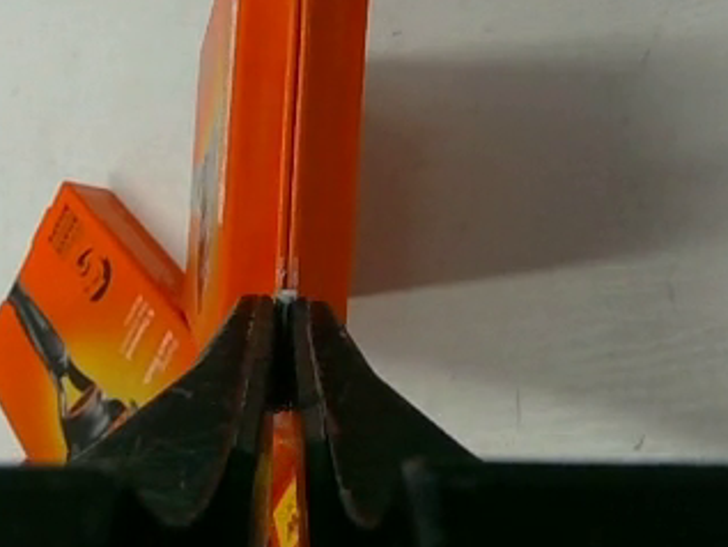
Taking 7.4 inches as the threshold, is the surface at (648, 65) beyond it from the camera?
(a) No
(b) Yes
b
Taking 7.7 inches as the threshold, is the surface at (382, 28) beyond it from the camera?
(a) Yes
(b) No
a
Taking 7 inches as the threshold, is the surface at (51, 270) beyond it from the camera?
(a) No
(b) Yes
b
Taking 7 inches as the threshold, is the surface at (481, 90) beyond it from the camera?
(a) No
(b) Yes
b
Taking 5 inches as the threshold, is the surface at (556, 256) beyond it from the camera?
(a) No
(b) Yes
b
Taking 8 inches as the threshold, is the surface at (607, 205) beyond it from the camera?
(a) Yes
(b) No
a
